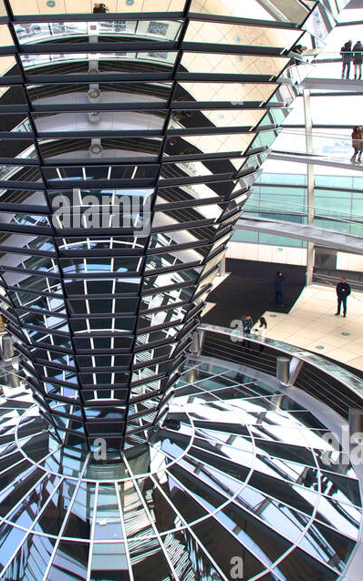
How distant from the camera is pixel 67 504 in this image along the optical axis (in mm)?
11999

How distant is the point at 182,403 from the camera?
51.0 feet

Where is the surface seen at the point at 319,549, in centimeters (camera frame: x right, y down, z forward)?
(230, 440, 1204)

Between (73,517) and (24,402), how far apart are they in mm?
4646

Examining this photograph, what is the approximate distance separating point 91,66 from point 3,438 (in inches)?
348

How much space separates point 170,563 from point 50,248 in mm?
5475

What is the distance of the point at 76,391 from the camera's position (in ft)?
39.2

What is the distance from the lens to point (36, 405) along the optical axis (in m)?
15.1

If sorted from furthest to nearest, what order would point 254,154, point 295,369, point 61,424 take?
point 295,369 → point 61,424 → point 254,154

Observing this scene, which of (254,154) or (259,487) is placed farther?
(259,487)

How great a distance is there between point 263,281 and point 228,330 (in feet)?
25.1

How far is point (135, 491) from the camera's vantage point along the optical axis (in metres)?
12.4

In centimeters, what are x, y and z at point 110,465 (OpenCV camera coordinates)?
(-134, 324, 1256)

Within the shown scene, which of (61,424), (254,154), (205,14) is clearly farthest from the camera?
(61,424)

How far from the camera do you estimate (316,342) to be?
70.7ft

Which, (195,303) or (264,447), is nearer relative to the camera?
(195,303)

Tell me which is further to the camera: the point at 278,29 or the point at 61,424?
the point at 61,424

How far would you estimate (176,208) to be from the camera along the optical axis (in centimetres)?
1038

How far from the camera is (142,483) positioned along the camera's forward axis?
12563mm

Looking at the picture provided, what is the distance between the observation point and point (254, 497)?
12849 mm

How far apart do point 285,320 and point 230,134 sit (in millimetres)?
14494

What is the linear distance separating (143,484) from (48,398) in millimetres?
2356

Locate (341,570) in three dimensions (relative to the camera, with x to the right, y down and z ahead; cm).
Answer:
(258, 459, 1171)
